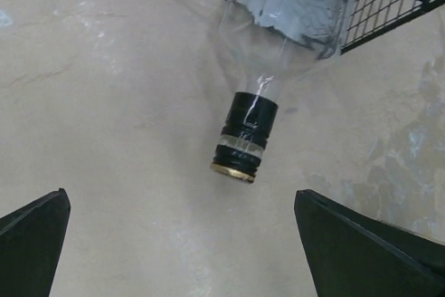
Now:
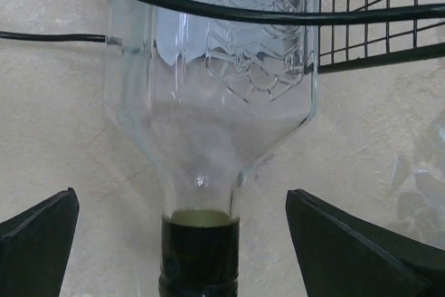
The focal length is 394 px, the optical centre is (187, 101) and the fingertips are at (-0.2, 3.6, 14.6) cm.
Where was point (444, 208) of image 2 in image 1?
[400, 187]
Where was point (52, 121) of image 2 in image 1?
[170, 41]
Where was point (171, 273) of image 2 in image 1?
[233, 119]
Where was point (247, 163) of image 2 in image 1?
[290, 77]
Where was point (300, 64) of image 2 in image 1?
[335, 30]
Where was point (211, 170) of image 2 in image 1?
[270, 73]
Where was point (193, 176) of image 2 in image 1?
[259, 74]
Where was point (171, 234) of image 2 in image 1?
[240, 97]
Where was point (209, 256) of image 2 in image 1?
[258, 114]
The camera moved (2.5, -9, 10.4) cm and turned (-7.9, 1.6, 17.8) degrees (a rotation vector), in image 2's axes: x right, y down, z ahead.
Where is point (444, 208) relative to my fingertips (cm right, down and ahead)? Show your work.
Same point in image 1: (400, 187)
Lens distortion: small
With the camera's turn undone = (400, 187) rotated by (7.9, -1.6, -17.8) degrees = (392, 66)
Parallax in y = 66 - 208 = -142 px
Pixels from centre = 66 - 101 = -35 px
Depth = (focal length × move down - pixels from centre × move ahead) / parallax = (394 × (-9) - (-35) × 10.4) / (-142) = (-3546 - (-364)) / (-142) = -3182 / (-142) = 22.4 cm
Right of the camera ≈ 14.8 cm
Down from the camera ≈ 6.2 cm
From the fingertips = (right, down, depth) - fingertips = (14.8, 6.2, 22.4) - (-0.2, 3.6, 14.6) = (15.0, 2.6, 7.8) cm
Between the fingers? no
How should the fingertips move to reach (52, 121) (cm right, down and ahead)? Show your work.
Same point in image 1: (170, 41)
Lens distortion: small
With the camera's turn undone = (170, 41) rotated by (7.9, -1.6, -17.8) degrees = (132, -5)
Parallax in y = -5 - 121 = -126 px
Pixels from centre = -5 - 101 = -106 px
Depth = (focal length × move down - pixels from centre × move ahead) / parallax = (394 × (-9) - (-106) × 10.4) / (-126) = (-3546 - (-1102.4)) / (-126) = -2443.6 / (-126) = 19.4 cm
Right of the camera = (x - centre x) × depth / focal length = (52 - 187) × 19.4 / 394 = -6.6 cm
Down from the camera = (y - centre y) × depth / focal length = (121 - 101) × 19.4 / 394 = 1.0 cm
From the fingertips = (right, down, depth) - fingertips = (-6.6, 1.0, 19.4) - (-0.2, 3.6, 14.6) = (-6.4, -2.6, 4.8) cm
Between the fingers? no
